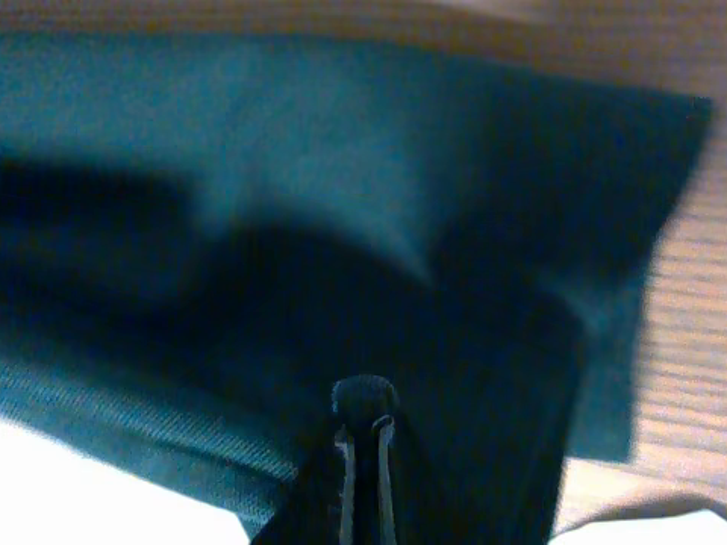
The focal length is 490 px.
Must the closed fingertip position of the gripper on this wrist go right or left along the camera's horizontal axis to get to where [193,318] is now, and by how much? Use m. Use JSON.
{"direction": "left", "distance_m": 0.059}

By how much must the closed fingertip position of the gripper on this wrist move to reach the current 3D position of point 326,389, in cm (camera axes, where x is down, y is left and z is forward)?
(0.4, 1.3, 6.7)

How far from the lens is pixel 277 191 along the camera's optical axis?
0.145 meters

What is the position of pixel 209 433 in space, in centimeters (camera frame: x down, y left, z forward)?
(5.5, 5.2, 16.8)

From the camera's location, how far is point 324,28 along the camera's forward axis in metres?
0.124

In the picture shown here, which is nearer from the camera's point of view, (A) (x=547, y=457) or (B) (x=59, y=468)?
(A) (x=547, y=457)

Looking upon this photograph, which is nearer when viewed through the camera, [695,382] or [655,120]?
[655,120]

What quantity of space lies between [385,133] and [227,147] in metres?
0.047

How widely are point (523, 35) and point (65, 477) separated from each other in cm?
26.0

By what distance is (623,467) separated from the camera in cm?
16.4

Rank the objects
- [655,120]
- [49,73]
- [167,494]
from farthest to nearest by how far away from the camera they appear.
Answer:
[167,494] > [49,73] > [655,120]

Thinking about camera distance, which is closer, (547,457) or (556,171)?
(556,171)

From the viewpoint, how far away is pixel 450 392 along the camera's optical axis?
155 millimetres

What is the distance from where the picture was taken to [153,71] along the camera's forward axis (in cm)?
13.7

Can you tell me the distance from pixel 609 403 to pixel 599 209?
0.214ft

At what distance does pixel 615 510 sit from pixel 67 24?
0.767 feet

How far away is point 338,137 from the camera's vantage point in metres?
0.135

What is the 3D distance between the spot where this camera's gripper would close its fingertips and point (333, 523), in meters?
0.039

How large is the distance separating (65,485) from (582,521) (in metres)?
0.228

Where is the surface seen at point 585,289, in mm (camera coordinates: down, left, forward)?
(5, -64, 140)

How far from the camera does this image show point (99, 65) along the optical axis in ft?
0.460

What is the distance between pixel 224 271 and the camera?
6.36 inches

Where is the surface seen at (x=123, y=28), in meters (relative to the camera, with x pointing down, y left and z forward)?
(-0.067, 0.066, 0.134)

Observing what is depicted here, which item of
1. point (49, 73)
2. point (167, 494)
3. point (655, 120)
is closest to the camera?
point (655, 120)

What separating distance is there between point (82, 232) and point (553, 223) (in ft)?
0.499

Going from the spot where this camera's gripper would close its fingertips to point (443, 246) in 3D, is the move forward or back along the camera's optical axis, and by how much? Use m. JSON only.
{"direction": "forward", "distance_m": 0.047}

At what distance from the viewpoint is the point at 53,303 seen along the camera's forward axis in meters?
0.177
